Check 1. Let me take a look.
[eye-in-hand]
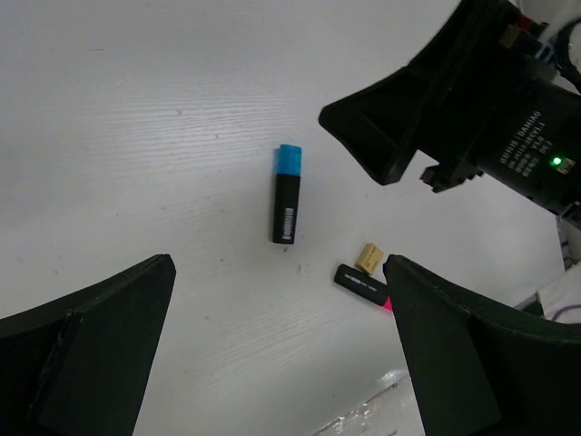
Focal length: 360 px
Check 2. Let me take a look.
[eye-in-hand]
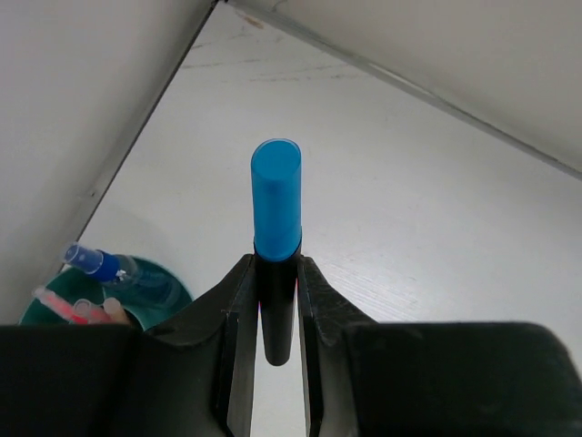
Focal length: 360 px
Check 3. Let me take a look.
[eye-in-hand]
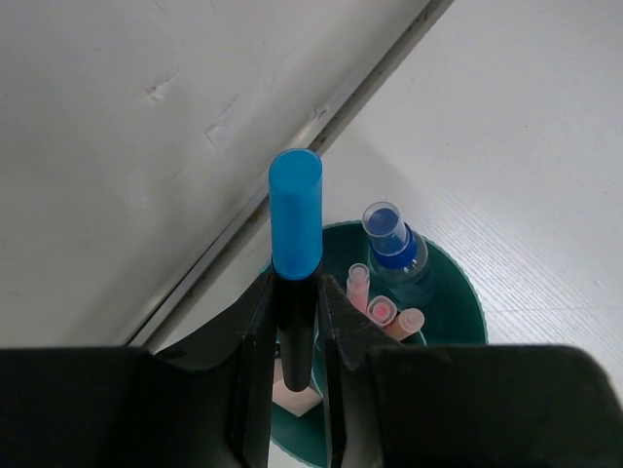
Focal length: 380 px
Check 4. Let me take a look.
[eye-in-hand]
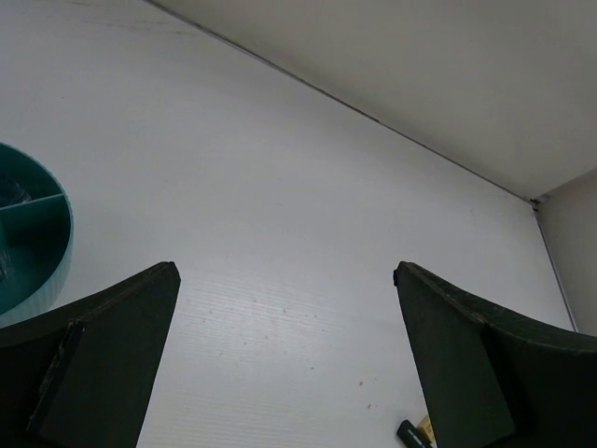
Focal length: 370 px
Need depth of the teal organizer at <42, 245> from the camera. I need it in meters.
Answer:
0.319 metres
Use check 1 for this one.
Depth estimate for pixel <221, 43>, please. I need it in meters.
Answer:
0.358 metres
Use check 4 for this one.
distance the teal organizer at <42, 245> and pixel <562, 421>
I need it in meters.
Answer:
0.376 metres
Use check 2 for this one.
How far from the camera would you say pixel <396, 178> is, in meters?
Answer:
0.509 metres
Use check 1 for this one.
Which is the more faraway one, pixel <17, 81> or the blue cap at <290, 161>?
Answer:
the blue cap at <290, 161>
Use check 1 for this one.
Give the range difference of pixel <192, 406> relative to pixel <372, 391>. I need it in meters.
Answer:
-0.103 metres
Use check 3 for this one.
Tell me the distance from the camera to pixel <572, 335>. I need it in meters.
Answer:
0.317 metres
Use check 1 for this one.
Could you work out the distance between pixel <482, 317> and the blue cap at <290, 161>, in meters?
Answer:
0.308 metres
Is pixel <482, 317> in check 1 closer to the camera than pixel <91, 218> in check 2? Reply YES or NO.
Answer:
YES
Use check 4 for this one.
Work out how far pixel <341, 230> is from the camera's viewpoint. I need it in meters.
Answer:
0.540 metres
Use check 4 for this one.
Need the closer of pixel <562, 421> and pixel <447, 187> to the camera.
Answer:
pixel <562, 421>
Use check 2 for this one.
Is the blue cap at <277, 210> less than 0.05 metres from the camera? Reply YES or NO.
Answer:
NO
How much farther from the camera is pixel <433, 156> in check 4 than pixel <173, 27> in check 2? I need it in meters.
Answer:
0.295 metres
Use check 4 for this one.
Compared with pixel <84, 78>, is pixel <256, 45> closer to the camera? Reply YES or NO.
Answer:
NO
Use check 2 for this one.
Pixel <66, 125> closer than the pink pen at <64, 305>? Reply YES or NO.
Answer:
NO
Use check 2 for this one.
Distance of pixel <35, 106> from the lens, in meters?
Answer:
0.305 metres
